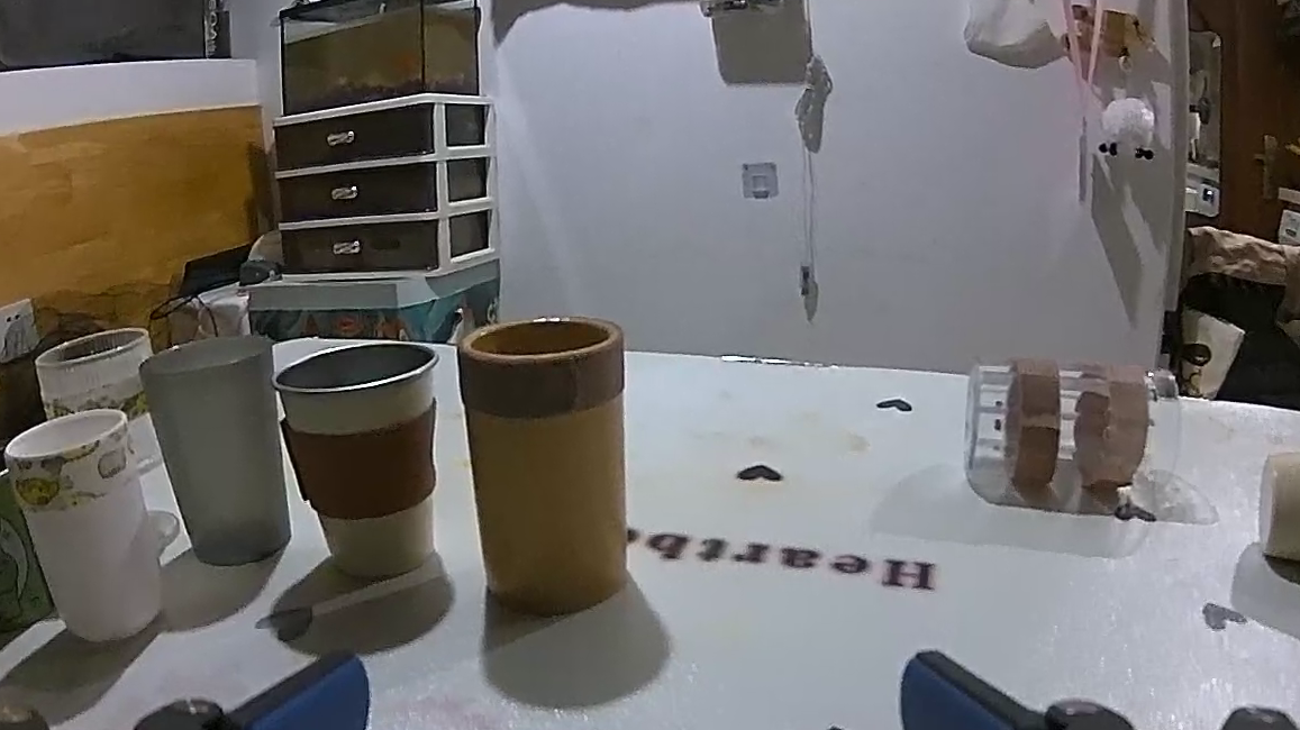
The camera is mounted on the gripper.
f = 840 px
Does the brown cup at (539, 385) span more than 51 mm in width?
Yes.
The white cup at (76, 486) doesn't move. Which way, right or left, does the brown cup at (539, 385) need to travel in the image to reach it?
Left.
